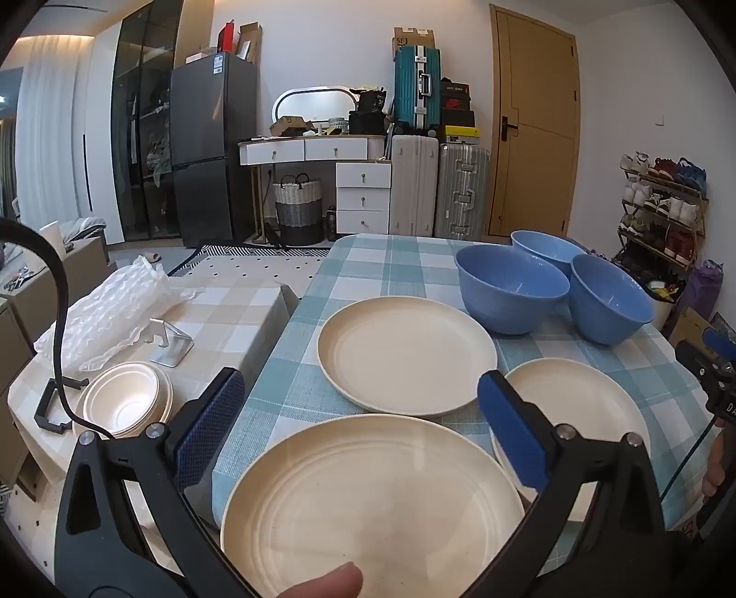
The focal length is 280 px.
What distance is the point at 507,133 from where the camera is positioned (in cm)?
223.2

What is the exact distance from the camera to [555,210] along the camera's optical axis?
2579mm

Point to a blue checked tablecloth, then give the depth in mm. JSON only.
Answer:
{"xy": [391, 262], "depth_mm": 677}

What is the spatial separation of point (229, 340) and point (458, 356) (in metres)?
0.46

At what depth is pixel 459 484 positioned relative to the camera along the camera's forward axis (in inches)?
7.93

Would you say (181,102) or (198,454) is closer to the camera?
(198,454)

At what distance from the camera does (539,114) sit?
2071 millimetres

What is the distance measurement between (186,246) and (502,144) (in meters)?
3.26

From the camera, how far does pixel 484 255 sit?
1.612 ft

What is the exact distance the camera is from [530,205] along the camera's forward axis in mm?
2589

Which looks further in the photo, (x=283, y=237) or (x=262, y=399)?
(x=283, y=237)

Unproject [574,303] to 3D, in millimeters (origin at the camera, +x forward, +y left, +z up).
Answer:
(387, -371, -30)

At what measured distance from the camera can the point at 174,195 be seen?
214.7cm

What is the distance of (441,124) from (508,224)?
1.39 meters

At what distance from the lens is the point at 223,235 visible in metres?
2.24

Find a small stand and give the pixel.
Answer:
(172, 343)

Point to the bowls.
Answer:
(511,285)

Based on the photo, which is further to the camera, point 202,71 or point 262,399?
point 202,71

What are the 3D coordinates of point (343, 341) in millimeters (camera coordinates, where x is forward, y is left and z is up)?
(401, 25, -79)

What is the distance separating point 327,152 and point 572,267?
1983 mm
